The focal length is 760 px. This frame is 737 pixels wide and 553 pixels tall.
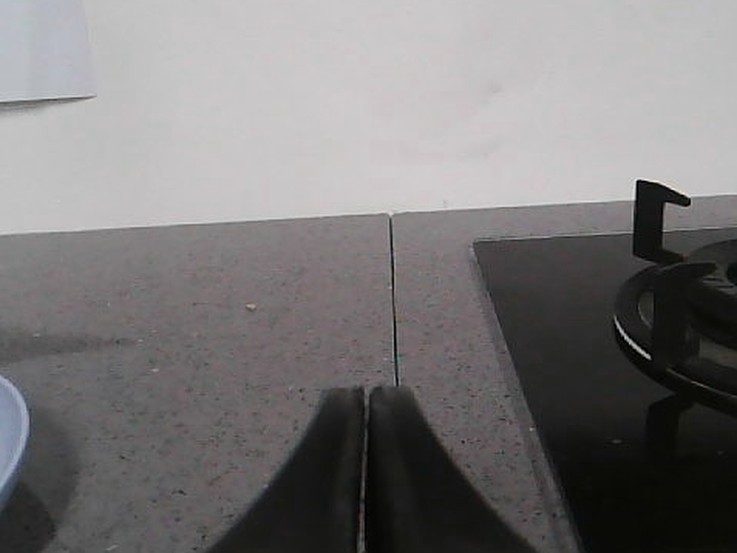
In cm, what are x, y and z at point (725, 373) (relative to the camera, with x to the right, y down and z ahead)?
(15.5, 4.2, 34.1)

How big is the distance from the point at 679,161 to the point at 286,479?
2.041ft

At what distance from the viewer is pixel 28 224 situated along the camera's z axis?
672 millimetres

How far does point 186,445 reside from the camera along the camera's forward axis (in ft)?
1.108

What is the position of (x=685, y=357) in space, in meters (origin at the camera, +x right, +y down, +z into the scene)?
(0.143, 0.036, 0.353)

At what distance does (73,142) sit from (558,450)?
494mm

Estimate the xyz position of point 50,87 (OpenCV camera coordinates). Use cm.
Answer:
(-25.4, -15.2, 62.3)

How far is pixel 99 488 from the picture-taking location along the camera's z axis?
31.1 centimetres

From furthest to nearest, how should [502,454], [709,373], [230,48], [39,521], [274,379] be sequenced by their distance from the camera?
[230,48]
[274,379]
[709,373]
[502,454]
[39,521]

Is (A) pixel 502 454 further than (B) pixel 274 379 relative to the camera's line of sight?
No

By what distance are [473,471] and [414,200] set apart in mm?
380

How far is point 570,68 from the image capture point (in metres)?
0.615

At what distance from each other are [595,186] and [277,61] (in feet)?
0.926

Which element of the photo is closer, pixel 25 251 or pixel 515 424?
pixel 515 424

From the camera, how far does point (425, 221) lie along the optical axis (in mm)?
632

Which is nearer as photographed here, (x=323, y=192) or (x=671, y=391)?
(x=671, y=391)

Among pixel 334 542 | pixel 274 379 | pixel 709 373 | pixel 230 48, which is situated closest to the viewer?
pixel 334 542

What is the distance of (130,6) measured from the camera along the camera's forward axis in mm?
603

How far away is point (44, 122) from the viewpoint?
0.638 metres

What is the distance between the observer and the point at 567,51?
0.610 m

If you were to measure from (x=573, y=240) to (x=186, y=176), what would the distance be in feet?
1.057

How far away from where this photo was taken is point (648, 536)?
0.850 ft

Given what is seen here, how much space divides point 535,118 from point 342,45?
0.167m
